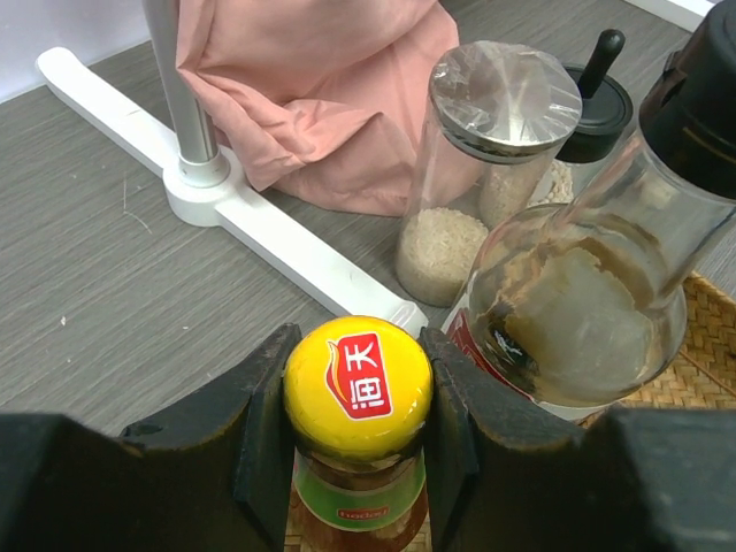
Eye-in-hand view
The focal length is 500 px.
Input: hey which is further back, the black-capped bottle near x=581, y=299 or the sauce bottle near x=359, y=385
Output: The black-capped bottle
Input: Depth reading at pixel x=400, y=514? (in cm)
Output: 12.4 cm
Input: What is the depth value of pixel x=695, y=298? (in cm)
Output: 29.6 cm
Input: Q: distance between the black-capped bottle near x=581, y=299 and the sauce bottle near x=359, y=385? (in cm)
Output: 6.3 cm
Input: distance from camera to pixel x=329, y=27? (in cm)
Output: 26.8 cm
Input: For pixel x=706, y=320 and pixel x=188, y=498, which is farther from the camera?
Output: Pixel x=706, y=320
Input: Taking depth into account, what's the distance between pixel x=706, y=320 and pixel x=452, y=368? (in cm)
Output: 26.7 cm
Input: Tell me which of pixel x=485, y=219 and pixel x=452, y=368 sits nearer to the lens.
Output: Pixel x=452, y=368
